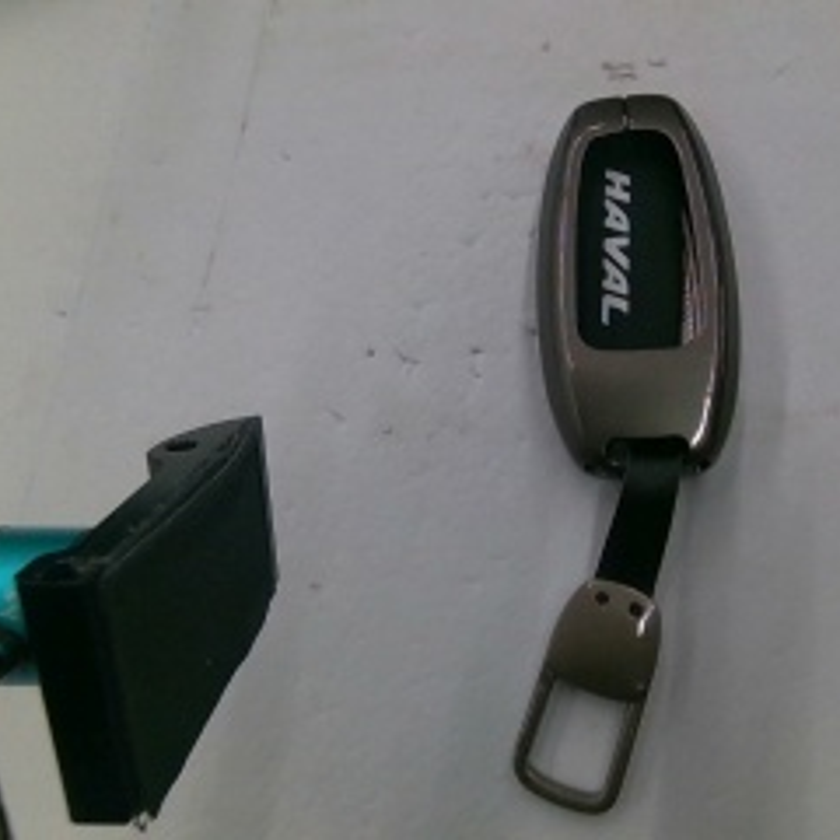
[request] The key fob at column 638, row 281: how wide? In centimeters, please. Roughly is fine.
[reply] 4 cm
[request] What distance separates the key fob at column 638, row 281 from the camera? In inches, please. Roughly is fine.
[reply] 6 in
